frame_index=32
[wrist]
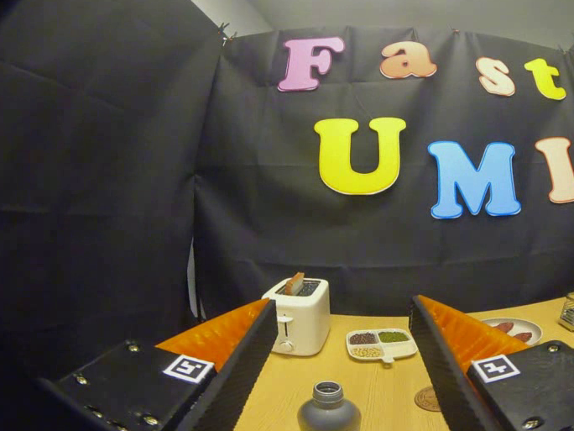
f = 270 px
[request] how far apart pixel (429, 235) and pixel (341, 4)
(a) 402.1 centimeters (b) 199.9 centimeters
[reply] (b) 199.9 centimeters
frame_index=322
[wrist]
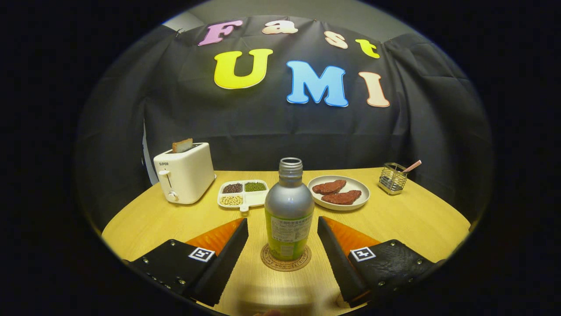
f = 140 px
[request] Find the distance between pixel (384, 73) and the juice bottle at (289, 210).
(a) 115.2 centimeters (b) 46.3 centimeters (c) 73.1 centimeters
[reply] (a) 115.2 centimeters
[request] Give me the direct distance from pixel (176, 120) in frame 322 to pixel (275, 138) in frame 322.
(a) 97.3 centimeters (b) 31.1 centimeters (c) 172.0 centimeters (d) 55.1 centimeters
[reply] (d) 55.1 centimeters
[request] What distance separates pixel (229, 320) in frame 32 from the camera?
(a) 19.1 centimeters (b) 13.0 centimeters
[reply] (b) 13.0 centimeters
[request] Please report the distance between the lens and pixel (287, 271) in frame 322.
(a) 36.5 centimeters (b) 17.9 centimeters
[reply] (b) 17.9 centimeters
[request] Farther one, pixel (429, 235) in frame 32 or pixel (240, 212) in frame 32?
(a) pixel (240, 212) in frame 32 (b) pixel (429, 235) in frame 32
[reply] (a) pixel (240, 212) in frame 32
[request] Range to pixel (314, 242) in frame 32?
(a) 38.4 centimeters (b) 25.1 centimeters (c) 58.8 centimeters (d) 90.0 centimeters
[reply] (d) 90.0 centimeters
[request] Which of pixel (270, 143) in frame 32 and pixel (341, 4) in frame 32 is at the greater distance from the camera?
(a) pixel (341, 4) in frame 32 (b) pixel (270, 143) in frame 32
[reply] (a) pixel (341, 4) in frame 32
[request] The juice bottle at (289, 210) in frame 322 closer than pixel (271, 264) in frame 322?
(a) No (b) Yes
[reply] (b) Yes
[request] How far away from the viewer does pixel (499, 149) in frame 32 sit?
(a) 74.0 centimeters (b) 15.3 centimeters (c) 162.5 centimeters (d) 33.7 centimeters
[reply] (a) 74.0 centimeters
